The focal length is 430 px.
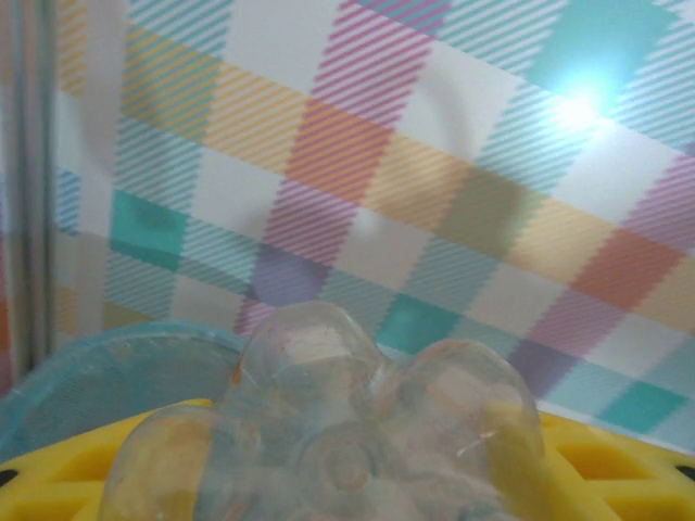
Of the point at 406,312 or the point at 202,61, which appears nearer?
the point at 202,61

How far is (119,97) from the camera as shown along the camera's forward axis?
419mm

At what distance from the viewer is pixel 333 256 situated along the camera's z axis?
1.638 ft

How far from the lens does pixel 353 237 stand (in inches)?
19.03

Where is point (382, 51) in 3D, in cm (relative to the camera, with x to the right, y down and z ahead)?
(3.7, -18.9, 38.0)

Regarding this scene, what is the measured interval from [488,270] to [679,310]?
9.26 inches

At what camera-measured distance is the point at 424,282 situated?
0.509m

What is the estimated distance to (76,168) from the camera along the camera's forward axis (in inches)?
18.31

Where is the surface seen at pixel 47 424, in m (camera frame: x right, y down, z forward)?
(-0.257, 0.143, 0.369)

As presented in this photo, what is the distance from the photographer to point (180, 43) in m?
0.390

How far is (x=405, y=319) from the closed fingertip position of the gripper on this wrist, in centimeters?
45.7

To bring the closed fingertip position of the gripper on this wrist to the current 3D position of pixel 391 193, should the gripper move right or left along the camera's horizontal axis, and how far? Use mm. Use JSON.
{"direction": "right", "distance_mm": 52}

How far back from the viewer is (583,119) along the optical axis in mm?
396

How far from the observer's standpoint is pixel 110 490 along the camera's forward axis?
0.060m

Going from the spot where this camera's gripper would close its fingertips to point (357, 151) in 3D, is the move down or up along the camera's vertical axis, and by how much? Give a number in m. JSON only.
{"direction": "up", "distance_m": 0.147}

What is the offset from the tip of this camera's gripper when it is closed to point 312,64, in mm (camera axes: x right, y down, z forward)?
(-28, -217, 298)

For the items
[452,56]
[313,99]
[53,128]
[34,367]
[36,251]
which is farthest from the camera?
[34,367]

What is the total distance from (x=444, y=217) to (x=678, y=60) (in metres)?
0.239

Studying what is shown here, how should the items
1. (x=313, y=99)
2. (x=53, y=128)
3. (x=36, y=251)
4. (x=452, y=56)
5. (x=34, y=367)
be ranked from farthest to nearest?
(x=34, y=367) > (x=36, y=251) > (x=53, y=128) > (x=313, y=99) > (x=452, y=56)

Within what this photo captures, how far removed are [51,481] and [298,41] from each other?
393mm

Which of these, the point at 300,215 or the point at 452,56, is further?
the point at 300,215

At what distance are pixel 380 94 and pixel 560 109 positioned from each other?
16.8 cm

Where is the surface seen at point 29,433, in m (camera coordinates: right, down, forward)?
(-0.258, 0.142, 0.349)

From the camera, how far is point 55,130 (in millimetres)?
439

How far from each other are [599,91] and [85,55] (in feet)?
1.575

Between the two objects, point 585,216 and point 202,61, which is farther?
point 585,216

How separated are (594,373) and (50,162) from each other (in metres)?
0.707
